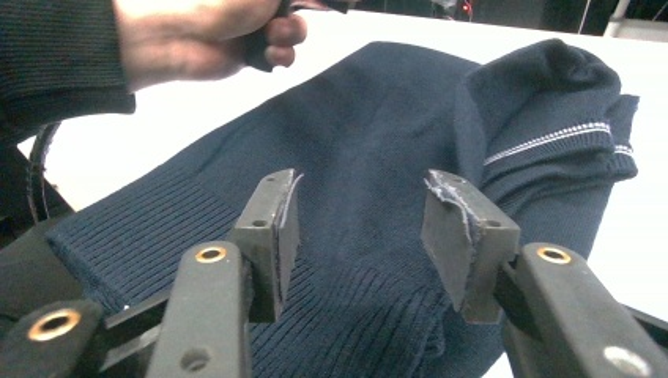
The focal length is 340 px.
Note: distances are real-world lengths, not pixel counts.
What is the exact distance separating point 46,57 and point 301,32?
0.455ft

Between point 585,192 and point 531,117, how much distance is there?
6.8 cm

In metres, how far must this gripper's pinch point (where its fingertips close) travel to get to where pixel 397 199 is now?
0.106

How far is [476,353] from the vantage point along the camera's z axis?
5.75 inches

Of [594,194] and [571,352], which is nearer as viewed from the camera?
[571,352]

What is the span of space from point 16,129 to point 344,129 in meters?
0.196

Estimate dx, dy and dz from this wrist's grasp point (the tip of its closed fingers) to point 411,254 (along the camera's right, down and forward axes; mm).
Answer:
(33, 28, 69)

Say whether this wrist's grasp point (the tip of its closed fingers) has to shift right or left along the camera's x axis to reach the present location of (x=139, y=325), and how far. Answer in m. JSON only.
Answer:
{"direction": "left", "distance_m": 0.046}

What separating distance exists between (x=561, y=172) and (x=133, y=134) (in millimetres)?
348

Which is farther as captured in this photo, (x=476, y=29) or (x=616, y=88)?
(x=476, y=29)

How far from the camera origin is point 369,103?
0.298 meters

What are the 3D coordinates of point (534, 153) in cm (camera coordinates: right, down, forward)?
(13.4, -2.3, 22.7)

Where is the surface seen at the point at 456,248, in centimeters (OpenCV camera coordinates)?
(3.1, 1.5, 8.5)

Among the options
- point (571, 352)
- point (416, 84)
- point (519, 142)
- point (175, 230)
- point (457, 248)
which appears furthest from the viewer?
point (416, 84)

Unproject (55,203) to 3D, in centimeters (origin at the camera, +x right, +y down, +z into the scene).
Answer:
(-21.9, 1.2, 26.9)

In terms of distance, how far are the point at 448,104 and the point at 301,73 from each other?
0.176 metres

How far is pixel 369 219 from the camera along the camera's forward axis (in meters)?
0.204

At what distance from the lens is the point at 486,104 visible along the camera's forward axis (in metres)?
0.250

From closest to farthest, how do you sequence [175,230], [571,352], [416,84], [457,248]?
[571,352] → [457,248] → [175,230] → [416,84]

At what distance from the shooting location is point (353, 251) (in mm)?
187

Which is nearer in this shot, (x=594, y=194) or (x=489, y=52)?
(x=594, y=194)

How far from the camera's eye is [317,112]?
27.8 centimetres

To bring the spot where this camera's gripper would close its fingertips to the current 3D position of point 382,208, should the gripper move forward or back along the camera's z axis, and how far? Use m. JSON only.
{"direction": "forward", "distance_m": 0.097}

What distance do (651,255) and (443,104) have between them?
17.7cm

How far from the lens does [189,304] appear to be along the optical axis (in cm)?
5.7

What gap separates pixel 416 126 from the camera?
27.6 centimetres

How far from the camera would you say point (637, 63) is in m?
0.347
